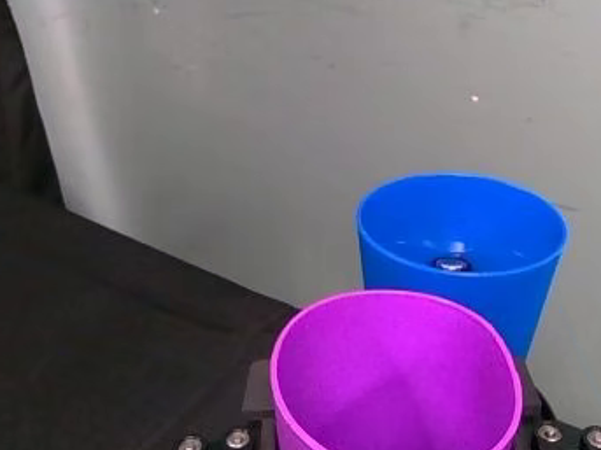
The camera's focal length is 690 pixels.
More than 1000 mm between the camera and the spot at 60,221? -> nope
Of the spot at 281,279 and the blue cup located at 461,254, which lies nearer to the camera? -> the blue cup located at 461,254
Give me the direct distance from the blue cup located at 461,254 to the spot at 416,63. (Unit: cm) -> 45.2 cm
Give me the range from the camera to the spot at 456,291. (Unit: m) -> 0.188 m
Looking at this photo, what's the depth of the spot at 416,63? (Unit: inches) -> 25.7 in
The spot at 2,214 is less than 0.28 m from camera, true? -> nope
